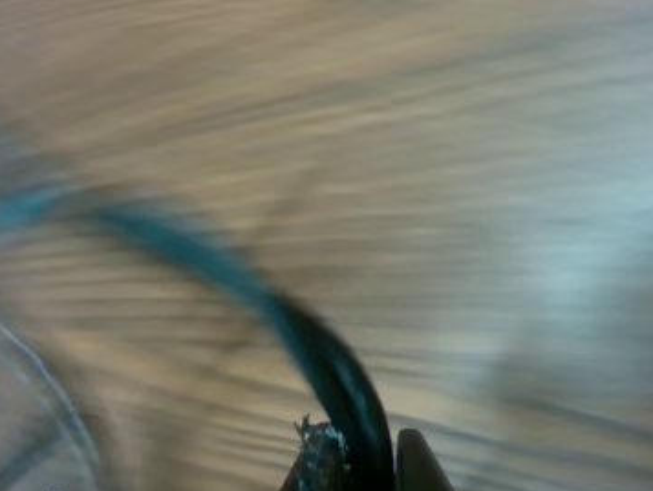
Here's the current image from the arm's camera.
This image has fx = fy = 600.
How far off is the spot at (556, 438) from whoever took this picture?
14.7 cm
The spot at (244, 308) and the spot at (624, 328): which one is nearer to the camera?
the spot at (624, 328)
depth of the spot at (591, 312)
14.6 cm
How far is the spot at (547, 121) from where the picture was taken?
15.8 cm
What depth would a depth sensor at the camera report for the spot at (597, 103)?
15.2 cm
